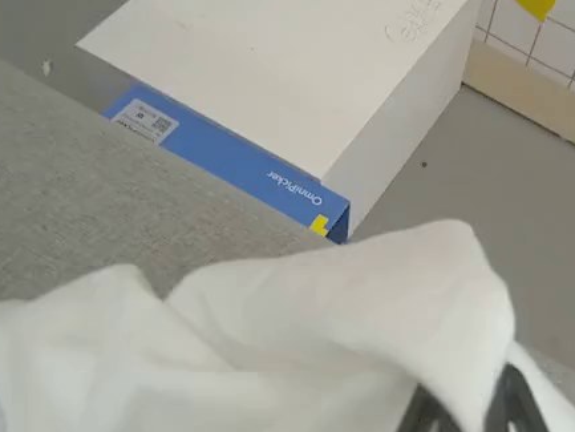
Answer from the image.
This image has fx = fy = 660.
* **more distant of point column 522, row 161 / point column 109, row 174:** point column 522, row 161
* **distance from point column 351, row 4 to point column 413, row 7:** 56 mm
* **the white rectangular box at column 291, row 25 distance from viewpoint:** 602 mm
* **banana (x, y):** no banana in view
